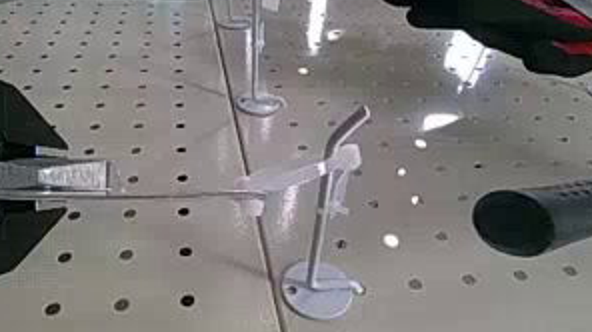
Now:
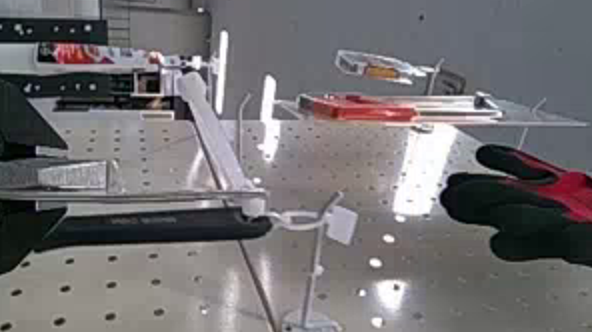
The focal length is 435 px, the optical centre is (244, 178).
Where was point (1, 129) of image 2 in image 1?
on the gripper
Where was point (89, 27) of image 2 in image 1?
out of view
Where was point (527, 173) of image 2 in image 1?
out of view
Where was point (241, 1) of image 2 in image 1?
out of view
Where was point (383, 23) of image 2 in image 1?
out of view
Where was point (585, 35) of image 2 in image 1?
out of view
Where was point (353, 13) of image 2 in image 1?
out of view
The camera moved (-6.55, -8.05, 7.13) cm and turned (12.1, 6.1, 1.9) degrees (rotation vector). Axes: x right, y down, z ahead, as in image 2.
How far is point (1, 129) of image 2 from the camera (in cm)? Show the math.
Match in image 1: it moves with the camera, so can't triangulate
Estimated depth ≈ 11.5 cm
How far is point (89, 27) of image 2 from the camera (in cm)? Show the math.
Match in image 1: out of view, so can't triangulate
Estimated depth ≈ 427.5 cm
